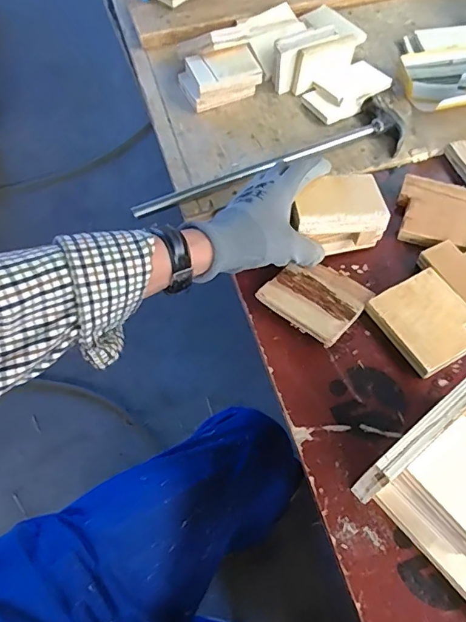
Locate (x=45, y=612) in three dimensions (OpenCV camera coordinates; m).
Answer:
(-0.174, 0.279, 0.447)

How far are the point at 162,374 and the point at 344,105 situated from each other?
760 mm

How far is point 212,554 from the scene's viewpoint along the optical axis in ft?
1.827

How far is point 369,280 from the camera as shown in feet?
1.704

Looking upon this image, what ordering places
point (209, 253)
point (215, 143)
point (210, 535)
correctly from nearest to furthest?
point (209, 253), point (210, 535), point (215, 143)

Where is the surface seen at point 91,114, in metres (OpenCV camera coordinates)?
(-0.464, -0.645, 1.586)

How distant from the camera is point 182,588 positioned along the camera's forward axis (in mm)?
521

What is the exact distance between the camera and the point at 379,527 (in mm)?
393

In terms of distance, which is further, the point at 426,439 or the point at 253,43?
the point at 253,43

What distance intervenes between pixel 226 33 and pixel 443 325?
49.0cm

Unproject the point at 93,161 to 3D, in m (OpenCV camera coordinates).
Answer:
(-0.425, -0.457, 1.473)

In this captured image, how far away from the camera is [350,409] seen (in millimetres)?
444

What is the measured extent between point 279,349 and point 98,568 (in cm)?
27.8

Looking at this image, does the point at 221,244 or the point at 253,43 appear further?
the point at 253,43

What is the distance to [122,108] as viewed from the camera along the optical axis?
156.0cm

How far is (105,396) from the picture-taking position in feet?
3.652

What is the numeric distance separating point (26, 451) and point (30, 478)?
60 mm

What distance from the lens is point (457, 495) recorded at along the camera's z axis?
0.334 m

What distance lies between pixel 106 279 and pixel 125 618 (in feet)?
1.132

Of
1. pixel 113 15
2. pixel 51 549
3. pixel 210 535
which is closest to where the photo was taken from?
pixel 51 549

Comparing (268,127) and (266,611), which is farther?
(266,611)

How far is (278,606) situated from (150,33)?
38.37 inches

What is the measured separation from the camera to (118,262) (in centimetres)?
36.7
